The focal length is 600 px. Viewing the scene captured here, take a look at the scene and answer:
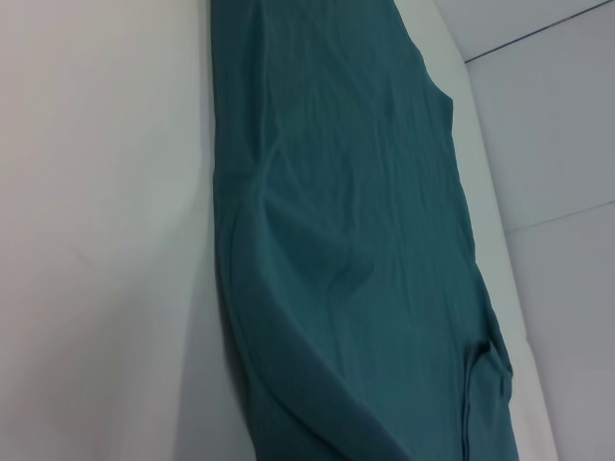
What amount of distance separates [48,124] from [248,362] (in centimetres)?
11.8

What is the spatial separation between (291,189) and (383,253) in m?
0.136

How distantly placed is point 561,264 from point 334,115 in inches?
24.67

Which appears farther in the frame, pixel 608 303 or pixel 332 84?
pixel 608 303

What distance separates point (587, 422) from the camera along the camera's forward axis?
824 millimetres

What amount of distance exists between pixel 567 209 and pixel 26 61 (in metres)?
0.908

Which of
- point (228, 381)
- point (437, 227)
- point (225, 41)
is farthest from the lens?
point (437, 227)

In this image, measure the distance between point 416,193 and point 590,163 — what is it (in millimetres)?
528

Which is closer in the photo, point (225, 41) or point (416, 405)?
point (225, 41)

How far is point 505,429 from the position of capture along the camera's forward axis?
0.555 meters

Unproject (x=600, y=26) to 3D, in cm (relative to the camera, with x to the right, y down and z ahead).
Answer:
(49.8, -34.8, 104.5)

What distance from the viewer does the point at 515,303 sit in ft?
2.957

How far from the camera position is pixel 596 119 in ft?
3.240

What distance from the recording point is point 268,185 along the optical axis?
0.953 ft

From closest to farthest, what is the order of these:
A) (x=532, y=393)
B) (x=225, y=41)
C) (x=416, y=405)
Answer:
(x=225, y=41)
(x=416, y=405)
(x=532, y=393)

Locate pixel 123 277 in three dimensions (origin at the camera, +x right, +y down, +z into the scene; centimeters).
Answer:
(-6.2, 1.6, 20.6)

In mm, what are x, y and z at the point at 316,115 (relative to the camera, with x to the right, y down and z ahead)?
(6, -78, 408)

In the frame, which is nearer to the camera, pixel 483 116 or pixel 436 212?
pixel 436 212

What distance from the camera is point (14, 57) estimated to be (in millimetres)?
193

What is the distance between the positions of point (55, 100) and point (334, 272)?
0.178 metres

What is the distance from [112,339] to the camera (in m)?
0.194

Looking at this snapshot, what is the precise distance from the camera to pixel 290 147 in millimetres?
351

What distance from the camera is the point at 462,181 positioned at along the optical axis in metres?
0.805
